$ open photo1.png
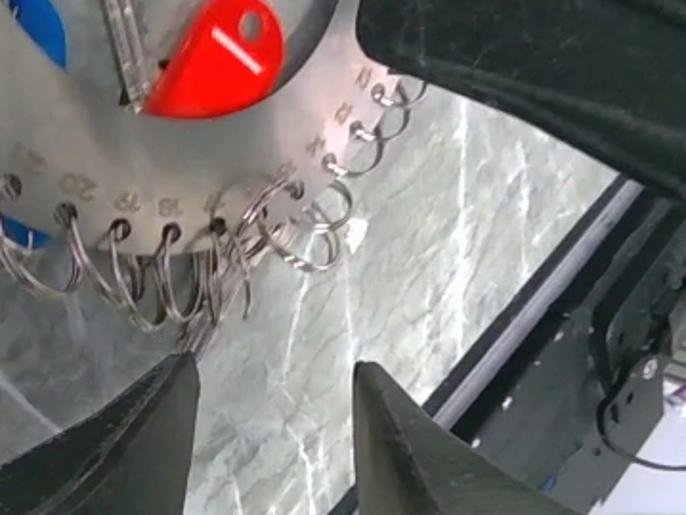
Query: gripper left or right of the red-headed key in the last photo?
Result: right
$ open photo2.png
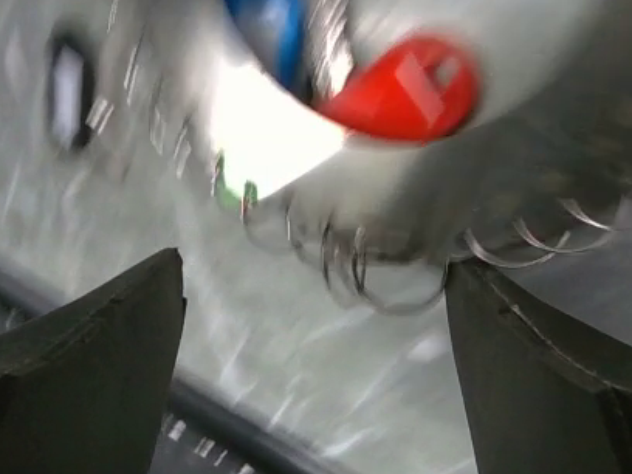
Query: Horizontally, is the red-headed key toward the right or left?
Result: right
